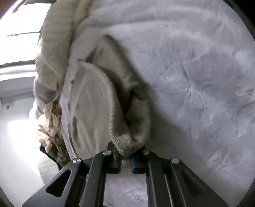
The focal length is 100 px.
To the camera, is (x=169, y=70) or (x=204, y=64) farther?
(x=169, y=70)

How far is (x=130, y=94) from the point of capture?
0.446 feet

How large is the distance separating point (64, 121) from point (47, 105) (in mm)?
239

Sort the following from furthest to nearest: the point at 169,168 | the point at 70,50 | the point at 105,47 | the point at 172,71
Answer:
the point at 70,50 > the point at 105,47 > the point at 172,71 > the point at 169,168

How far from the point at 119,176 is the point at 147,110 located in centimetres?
15.3

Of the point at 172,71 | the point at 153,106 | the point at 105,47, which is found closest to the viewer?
the point at 172,71

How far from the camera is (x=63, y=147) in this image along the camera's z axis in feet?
2.02

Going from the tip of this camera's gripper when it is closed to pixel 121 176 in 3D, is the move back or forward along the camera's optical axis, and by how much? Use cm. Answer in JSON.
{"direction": "forward", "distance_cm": 3.5}

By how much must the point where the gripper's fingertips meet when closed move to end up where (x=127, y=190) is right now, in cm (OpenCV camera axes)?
(0.3, 13.7, 2.5)

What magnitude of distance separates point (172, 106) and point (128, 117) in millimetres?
60

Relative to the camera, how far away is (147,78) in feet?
0.40

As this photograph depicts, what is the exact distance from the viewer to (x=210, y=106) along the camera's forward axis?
0.230 feet

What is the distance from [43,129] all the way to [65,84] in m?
0.66

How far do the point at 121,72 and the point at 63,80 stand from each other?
1.310 feet

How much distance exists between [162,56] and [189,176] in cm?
12.5

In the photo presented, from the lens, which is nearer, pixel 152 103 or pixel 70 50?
pixel 152 103

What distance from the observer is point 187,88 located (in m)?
0.09

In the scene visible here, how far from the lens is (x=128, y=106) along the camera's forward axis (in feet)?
0.46

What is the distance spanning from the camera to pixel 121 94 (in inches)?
5.59

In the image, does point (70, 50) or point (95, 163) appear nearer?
point (95, 163)

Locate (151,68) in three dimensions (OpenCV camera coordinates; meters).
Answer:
(0.033, -0.051, 0.115)

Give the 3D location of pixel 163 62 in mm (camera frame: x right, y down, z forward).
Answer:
(45, -55, 102)

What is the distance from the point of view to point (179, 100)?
95 mm

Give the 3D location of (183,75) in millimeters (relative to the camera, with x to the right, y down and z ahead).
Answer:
(62, -36, 89)

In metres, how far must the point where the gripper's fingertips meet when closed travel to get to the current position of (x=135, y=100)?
0.05

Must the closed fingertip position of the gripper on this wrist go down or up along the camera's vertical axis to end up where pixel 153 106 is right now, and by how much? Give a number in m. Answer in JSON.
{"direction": "up", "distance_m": 0.039}

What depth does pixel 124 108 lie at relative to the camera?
0.465 ft
